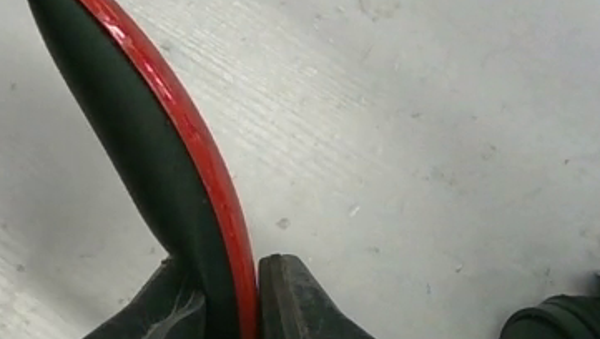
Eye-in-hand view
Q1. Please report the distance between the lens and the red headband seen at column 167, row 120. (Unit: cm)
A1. It's roughly 11.4 cm from the lens.

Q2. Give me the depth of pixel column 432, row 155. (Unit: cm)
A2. The depth is 33.4 cm.

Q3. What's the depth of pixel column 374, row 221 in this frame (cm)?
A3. Maybe 33.2 cm.

